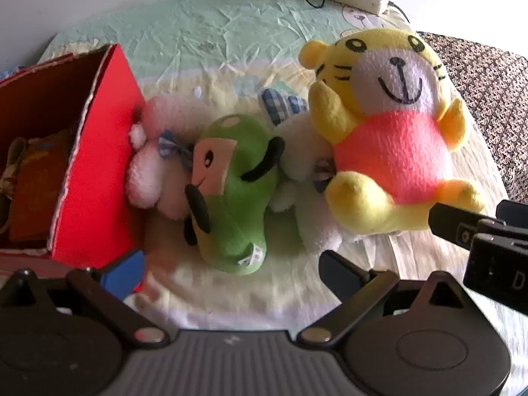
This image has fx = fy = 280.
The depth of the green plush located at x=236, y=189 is 199 mm.
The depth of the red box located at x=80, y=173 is 159 mm.
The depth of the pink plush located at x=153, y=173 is 226 mm.
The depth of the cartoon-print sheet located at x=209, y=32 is 406 mm.
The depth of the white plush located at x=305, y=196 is 221 mm.
